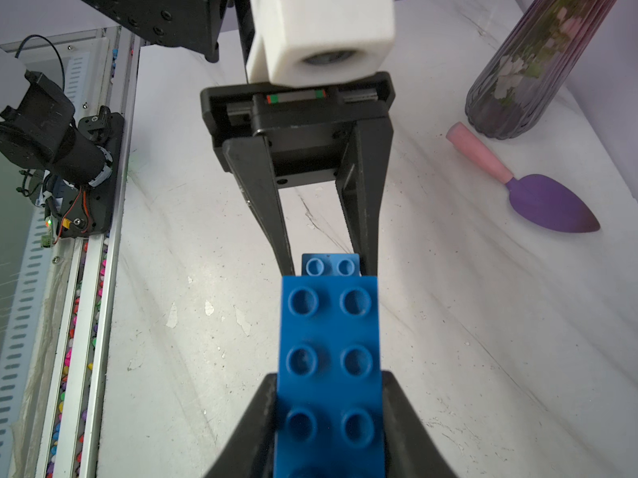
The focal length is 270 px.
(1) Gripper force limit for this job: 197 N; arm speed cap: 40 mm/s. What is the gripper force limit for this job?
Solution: The gripper force limit is 197 N.
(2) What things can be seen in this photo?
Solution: There are blue studded bricks, black gripper fingers, parts of robot arms, a small trowel-shaped tool, a vase and a pale marbled surface.
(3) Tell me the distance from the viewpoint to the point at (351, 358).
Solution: The depth is 80 mm.
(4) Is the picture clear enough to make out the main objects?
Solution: Yes, the scene is evenly lit and the main objects are reasonably sharp.
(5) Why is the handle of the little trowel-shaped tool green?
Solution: The handle isn't green; it is pink.
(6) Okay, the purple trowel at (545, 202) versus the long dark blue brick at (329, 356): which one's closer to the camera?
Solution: The long dark blue brick, by the look of it.
